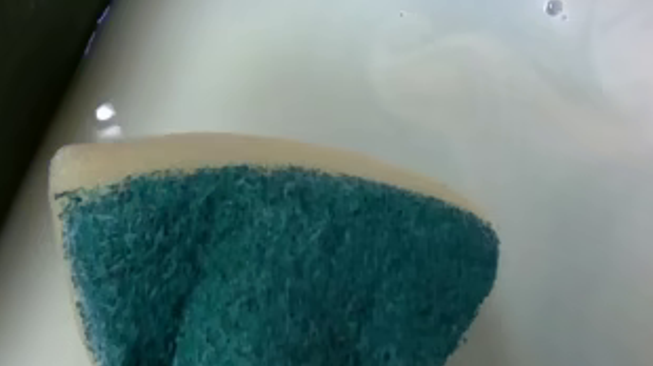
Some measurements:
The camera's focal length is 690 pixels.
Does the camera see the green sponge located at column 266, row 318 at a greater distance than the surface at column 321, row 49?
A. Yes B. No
B.
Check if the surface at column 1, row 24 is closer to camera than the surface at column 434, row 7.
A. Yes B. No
A.
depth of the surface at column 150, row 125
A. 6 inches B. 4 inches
A.
